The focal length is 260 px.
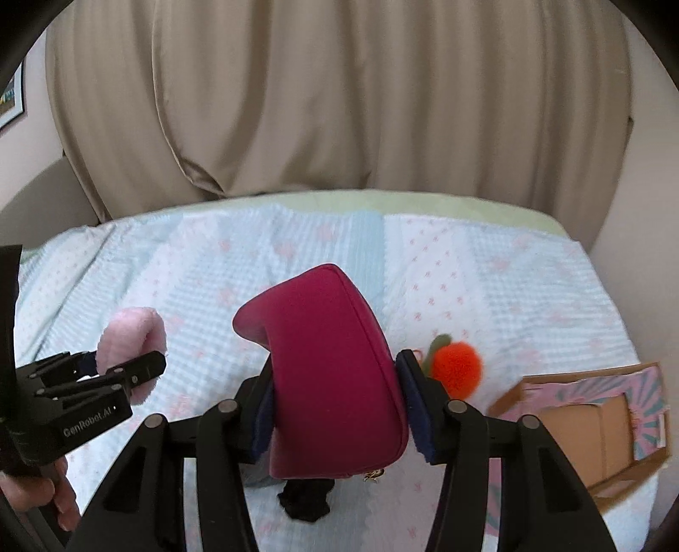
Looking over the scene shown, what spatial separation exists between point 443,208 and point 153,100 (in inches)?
36.89

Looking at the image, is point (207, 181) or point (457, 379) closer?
point (457, 379)

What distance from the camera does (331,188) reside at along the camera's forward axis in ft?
2.527

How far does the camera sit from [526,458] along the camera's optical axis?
0.047 metres

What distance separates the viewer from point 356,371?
98 millimetres

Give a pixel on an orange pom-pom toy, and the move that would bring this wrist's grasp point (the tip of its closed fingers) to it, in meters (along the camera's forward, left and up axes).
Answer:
(458,365), offset (0.157, -0.142, -0.060)

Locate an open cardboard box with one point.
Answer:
[593, 429]

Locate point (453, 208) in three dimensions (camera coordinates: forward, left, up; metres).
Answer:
(0.638, -0.305, 0.211)

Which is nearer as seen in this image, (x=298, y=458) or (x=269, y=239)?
(x=298, y=458)

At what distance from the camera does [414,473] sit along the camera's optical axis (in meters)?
0.248

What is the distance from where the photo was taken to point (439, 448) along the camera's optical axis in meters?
0.061

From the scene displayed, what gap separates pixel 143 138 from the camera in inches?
23.13

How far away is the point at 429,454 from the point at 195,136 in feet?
2.790

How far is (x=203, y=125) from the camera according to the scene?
0.566 metres

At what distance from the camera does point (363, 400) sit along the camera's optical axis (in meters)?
0.091

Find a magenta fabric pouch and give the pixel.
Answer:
[330,365]

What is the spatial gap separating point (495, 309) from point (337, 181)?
22.92 inches

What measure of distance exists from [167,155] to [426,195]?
833 mm

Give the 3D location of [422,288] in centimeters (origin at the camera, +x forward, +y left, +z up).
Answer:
(44.7, -14.5, -0.3)

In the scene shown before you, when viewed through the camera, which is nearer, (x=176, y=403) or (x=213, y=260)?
(x=176, y=403)
